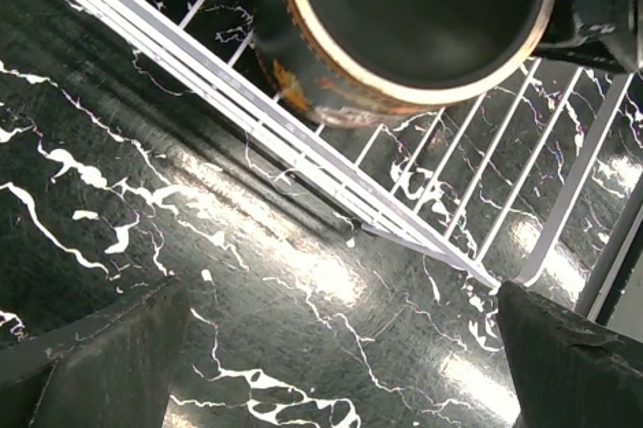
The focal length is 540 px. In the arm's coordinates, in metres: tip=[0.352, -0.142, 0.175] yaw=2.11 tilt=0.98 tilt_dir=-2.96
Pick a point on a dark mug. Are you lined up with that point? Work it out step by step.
Dark mug: at (407, 0)
Spot straight below the gripper: (212, 266)
Offset right in the picture ≈ 0.033 m
Offset up in the picture ≈ 0.099 m
Picture right, in the arm's axes = (cos(yaw), sin(yaw)) = (cos(2.11), sin(2.11)) = (-0.513, 0.858)
Picture up, in the arm's axes = (-sin(yaw), cos(yaw)) = (-0.858, -0.513)
Move = offset right * picture right + offset up * picture up = 0.033 * (-0.513, 0.858) + 0.099 * (-0.858, -0.513) = (-0.102, -0.022) m
Target = tip + move = (0.352, -0.142) + (-0.102, -0.022) = (0.250, -0.164) m
Length of the move = sqrt((-0.102)^2 + (-0.022)^2) = 0.104 m
Lined up (within 0.02 m)? 0.104 >= 0.02, so no
